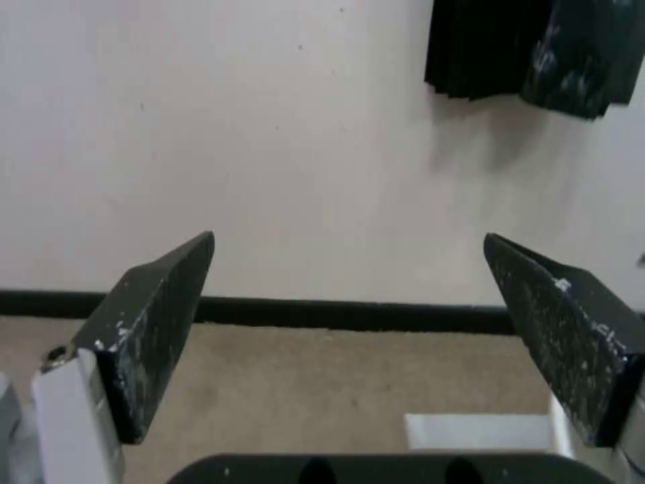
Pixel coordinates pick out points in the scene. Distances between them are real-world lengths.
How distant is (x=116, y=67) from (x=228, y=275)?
1.079 feet

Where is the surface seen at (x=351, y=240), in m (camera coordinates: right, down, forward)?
(0.058, -0.007, 0.631)

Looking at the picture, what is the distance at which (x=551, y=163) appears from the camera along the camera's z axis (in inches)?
21.85

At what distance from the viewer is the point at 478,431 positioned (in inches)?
21.90

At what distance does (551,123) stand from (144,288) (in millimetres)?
633

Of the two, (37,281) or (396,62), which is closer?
(396,62)

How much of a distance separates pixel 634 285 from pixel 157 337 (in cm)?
88.3

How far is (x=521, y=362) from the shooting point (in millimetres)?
657

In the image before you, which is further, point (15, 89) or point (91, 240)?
point (91, 240)

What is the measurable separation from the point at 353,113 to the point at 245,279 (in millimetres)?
331

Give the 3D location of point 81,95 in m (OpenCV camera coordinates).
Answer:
(-0.388, -0.182, 0.528)

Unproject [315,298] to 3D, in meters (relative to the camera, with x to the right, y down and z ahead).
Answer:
(-0.011, 0.085, 0.691)

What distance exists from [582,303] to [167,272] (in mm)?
108

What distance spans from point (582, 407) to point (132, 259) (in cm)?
72.9

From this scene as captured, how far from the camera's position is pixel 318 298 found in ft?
2.26

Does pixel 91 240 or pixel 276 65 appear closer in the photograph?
pixel 276 65

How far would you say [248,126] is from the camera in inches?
21.37

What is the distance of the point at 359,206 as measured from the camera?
600 mm

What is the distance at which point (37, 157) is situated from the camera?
573mm

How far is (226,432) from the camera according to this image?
1.831 feet

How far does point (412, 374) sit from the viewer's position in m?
0.64
